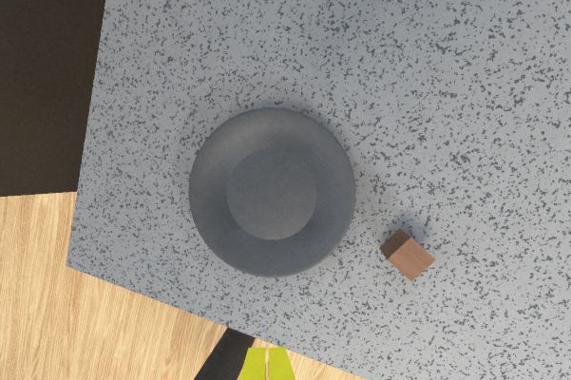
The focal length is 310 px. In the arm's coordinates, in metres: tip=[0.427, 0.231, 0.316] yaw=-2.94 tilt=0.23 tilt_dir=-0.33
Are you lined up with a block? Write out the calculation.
Block: at (407, 255)
Spot straight below the gripper: (310, 231)
Offset right in the image ≈ 0.082 m
Offset up in the image ≈ -0.012 m
Image right, in the arm's axes = (cos(yaw), sin(yaw)) = (cos(-2.94), sin(-2.94)) = (-0.980, -0.200)
Image up, in the arm's axes = (-sin(yaw), cos(yaw)) = (0.200, -0.980)
Move = offset right × image right + offset up × image up = 0.082 × (-0.980, -0.200) + (-0.012) × (0.200, -0.980) = (-0.083, -0.005) m
Goal = tip + move = (0.427, 0.231) + (-0.083, -0.005) = (0.344, 0.226) m
Distance to move = √((-0.083)² + (-0.005)²) = 0.083 m
Lined up (within 0.02 m)? 0.083 ≥ 0.02, so no
